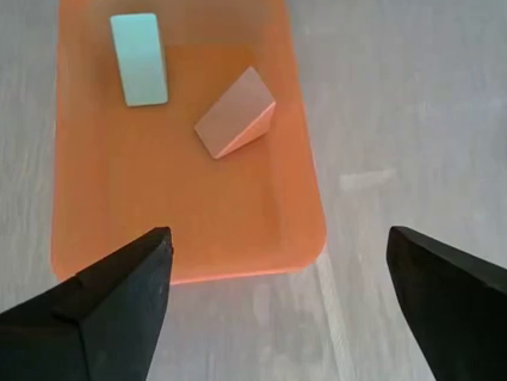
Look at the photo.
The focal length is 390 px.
With a barrier placed midway between the tan wedge and the light-blue bar, which side of it in the image, left or right, would the arm reach to grab the light-blue bar?

left

Which side edge of the image, left or right, would the light-blue bar reach if pushed sideways along the longest route out?

right

